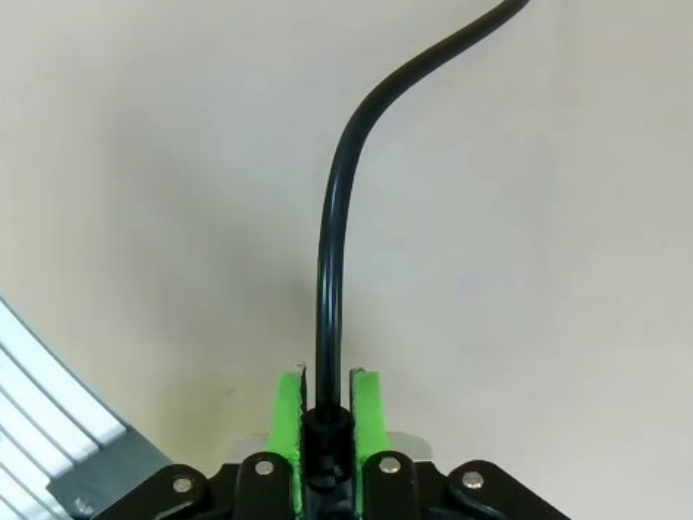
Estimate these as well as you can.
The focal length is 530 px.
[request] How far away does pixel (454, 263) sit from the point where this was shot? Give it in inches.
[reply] 9.1 in.
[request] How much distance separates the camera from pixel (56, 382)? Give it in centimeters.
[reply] 34.9 cm.
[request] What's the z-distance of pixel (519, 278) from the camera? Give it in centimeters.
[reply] 23.5 cm.
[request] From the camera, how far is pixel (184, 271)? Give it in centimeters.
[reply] 21.7 cm.
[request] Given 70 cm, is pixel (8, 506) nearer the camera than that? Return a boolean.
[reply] True
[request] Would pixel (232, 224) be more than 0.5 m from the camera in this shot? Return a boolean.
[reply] False
